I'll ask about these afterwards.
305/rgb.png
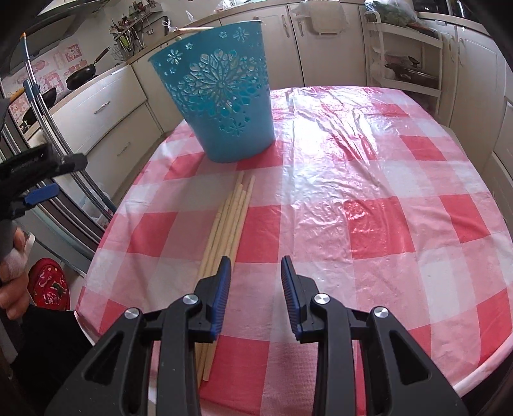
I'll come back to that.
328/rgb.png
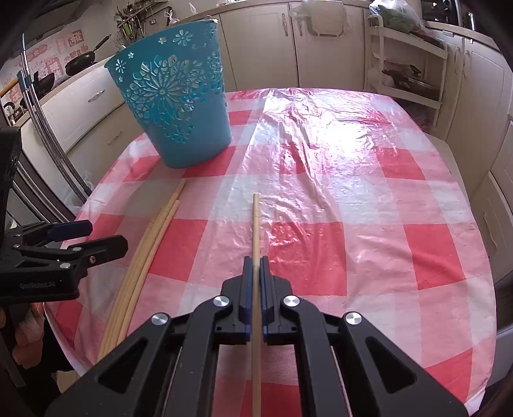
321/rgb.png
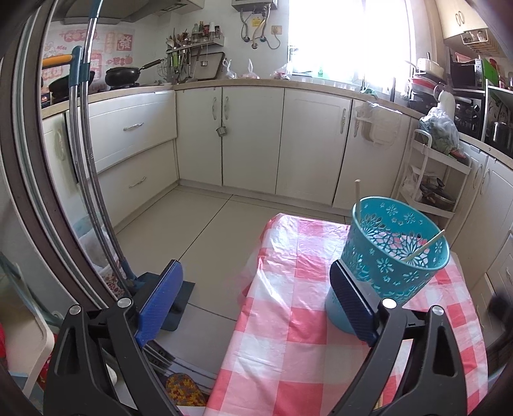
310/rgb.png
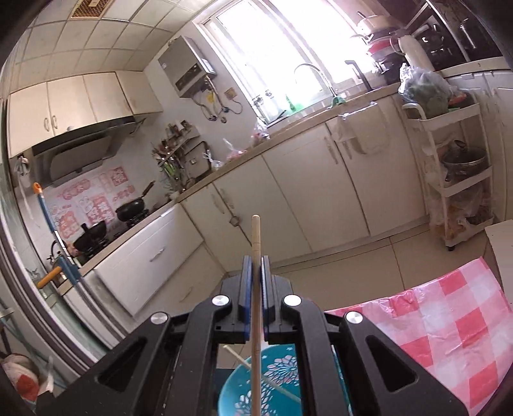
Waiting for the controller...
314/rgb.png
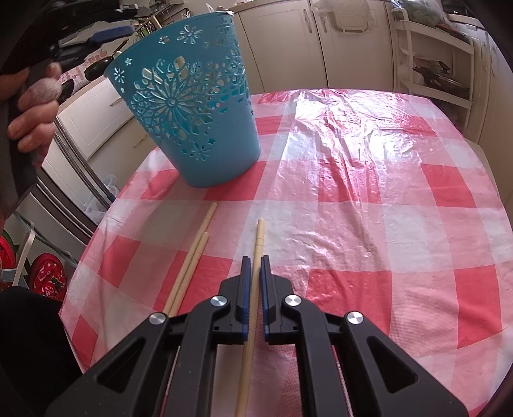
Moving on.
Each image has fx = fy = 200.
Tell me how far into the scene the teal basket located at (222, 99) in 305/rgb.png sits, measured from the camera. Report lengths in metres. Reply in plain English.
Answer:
0.167m.
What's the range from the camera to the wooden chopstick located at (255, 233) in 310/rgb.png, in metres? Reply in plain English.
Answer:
0.143m, roughly.
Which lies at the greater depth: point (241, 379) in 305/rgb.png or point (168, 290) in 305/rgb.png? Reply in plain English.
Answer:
Point (168, 290) in 305/rgb.png is the more distant one.
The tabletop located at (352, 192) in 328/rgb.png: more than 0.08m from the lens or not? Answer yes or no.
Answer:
Yes.
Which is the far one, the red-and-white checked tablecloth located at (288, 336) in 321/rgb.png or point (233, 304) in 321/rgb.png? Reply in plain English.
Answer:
point (233, 304) in 321/rgb.png
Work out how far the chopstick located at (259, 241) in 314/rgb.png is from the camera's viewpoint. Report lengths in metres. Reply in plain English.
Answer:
Depth: 0.141m.
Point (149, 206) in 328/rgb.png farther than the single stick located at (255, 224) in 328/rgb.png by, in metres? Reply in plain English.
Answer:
Approximately 0.037m.
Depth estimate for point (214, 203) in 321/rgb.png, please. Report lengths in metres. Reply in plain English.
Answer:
Estimated at 1.269m.
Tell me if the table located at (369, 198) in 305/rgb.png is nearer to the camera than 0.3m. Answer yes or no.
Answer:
Yes.
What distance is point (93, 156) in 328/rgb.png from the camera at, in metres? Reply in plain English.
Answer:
The camera is 0.838m from point (93, 156) in 328/rgb.png.
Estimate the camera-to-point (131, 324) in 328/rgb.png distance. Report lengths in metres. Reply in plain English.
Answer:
About 0.110m from the camera.
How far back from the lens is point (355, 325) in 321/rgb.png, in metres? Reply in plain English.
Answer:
The camera is 0.069m from point (355, 325) in 321/rgb.png.
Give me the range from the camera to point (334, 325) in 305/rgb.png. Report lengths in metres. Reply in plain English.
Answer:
Estimated at 0.061m.
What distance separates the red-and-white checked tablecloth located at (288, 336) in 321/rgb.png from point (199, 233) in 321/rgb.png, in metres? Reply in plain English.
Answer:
Close to 0.879m.
